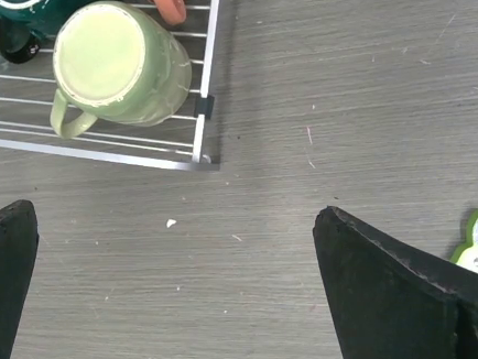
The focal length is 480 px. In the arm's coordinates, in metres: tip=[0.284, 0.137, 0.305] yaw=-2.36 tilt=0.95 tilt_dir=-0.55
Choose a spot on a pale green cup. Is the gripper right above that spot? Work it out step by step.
Pale green cup: at (122, 68)
Spot straight below the gripper: (280, 190)
Gap right in the picture ≈ -0.092 m
Gap up in the picture ≈ 0.087 m
Picture right, in the arm's axes = (cos(yaw), sin(yaw)) = (cos(-2.36), sin(-2.36)) = (-0.710, -0.704)
Picture up, in the arm's axes = (-sin(yaw), cos(yaw)) = (0.704, -0.710)
Move = gap right × picture right + gap up × picture up = -0.092 × (-0.710, -0.704) + 0.087 × (0.704, -0.710) = (0.127, 0.003) m
New position = tip + move = (0.284, 0.137) + (0.127, 0.003) = (0.411, 0.140) m
Length of the move = √(0.127² + 0.003²) = 0.127 m
Lined up (within 0.02 m)? 0.127 ≥ 0.02, so no
